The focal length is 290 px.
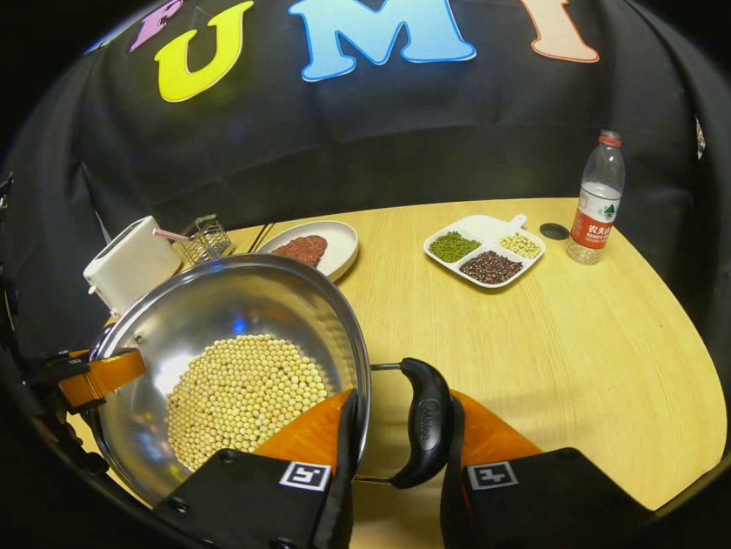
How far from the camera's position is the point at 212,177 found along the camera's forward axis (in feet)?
2.119

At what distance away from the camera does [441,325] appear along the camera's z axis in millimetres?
327

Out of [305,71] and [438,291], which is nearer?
[438,291]

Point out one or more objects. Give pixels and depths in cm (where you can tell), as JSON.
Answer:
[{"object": "water bottle", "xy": [596, 203]}, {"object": "pot", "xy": [222, 311], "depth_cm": 25.1}]

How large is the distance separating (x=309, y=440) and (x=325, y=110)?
63.0 centimetres

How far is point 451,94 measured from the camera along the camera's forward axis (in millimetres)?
436

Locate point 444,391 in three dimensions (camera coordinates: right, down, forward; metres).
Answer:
(0.034, 0.060, 0.111)

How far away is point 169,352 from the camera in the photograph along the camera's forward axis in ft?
0.745

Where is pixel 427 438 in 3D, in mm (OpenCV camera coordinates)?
(22, 72, 89)

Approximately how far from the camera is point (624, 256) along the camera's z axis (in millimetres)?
314

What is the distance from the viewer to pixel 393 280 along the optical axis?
0.418m

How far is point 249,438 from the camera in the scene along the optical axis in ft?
0.539

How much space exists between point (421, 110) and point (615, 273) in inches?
19.66

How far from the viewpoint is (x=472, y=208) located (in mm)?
543

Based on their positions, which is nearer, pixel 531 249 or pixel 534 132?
pixel 531 249

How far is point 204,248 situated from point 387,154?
0.461 meters

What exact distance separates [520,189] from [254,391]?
0.652m

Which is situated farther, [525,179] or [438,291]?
[525,179]
